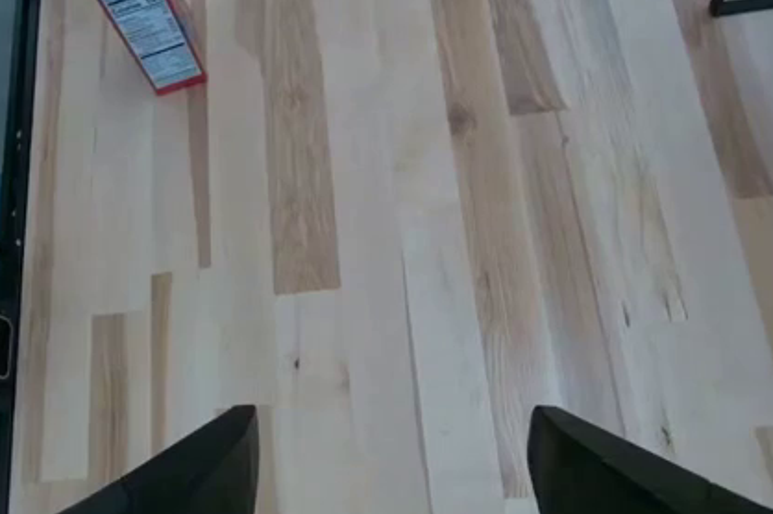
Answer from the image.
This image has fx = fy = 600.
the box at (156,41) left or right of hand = left
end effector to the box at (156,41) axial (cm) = 36.3
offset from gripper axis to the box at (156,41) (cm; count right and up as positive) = [-14.0, 9.9]
